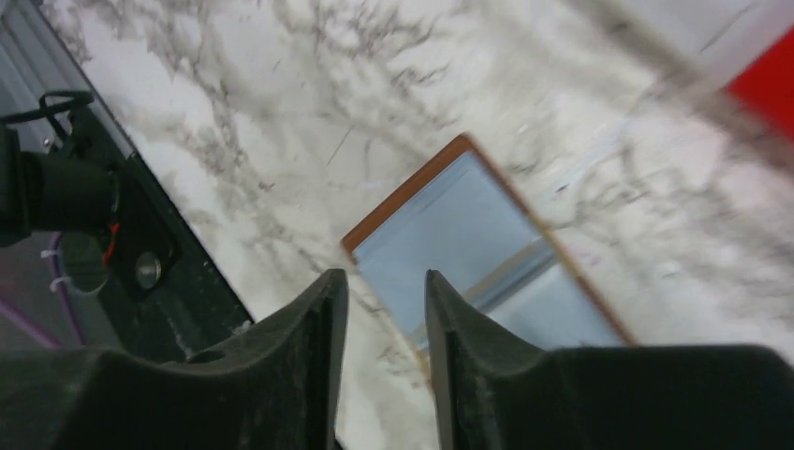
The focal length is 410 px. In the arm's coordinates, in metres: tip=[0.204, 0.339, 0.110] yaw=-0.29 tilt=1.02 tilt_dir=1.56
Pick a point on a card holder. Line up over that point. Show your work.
Card holder: at (453, 225)
Spot straight below the gripper: (456, 272)
Error right in the picture ≈ 0.001 m
Error up in the picture ≈ 0.026 m
Picture right, in the arm's axes = (cos(yaw), sin(yaw)) = (cos(-0.29), sin(-0.29)) = (0.958, -0.286)
Picture up, in the arm's axes = (-sin(yaw), cos(yaw)) = (0.286, 0.958)
Move = error right × picture right + error up × picture up = 0.001 × (0.958, -0.286) + 0.026 × (0.286, 0.958) = (0.008, 0.025) m
Goal = tip + move = (0.204, 0.339) + (0.008, 0.025) = (0.212, 0.364) m
Distance to move = √(0.008² + 0.025²) = 0.026 m
Lined up before the move (within 0.02 m)? 0.026 ≥ 0.02, so no
